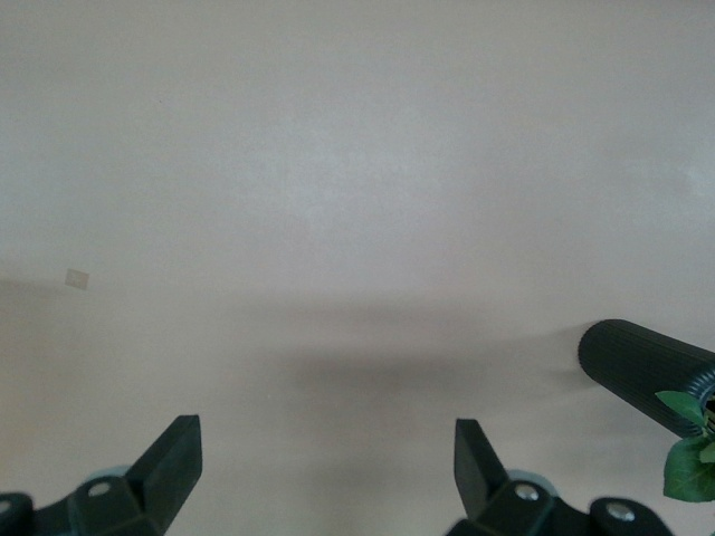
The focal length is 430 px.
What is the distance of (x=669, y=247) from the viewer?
1.939 feet

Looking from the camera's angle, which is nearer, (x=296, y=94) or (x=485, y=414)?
(x=296, y=94)

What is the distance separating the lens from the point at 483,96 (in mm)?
567

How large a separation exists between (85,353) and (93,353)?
0.035ft

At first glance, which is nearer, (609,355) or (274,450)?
(609,355)

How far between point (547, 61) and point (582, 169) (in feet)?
0.488

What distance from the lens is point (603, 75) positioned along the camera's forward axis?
1.863ft

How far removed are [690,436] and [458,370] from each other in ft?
0.862

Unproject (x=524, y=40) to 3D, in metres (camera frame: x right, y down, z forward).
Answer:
(0.215, -0.300, 0.562)

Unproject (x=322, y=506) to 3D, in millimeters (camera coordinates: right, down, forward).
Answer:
(-54, 339, 615)

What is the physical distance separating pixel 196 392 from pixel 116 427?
123 mm

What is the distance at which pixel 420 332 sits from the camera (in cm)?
59.4

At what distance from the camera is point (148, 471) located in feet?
0.382

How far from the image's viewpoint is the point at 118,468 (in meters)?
0.602

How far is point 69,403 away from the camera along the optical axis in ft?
1.944

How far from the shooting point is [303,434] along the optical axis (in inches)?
23.78

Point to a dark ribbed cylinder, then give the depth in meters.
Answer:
[641, 374], 0.471 meters

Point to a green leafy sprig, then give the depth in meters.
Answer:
(686,447), 0.398 meters

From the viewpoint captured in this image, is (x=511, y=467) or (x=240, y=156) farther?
(x=511, y=467)
